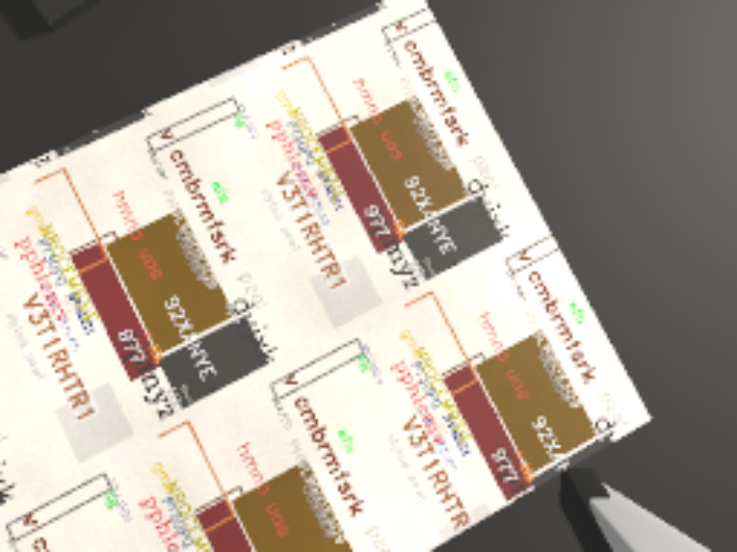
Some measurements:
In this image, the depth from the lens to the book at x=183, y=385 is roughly 24.9 cm.
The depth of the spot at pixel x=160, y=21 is 27.5 cm.
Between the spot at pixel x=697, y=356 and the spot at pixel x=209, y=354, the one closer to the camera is the spot at pixel x=209, y=354.
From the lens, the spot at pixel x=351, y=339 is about 26.1 cm away.
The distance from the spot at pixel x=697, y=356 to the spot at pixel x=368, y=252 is 11.8 cm.
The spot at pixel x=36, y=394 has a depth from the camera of 24.1 cm.
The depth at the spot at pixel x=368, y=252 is 26.4 cm.
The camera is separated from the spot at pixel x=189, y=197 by 25.4 cm.
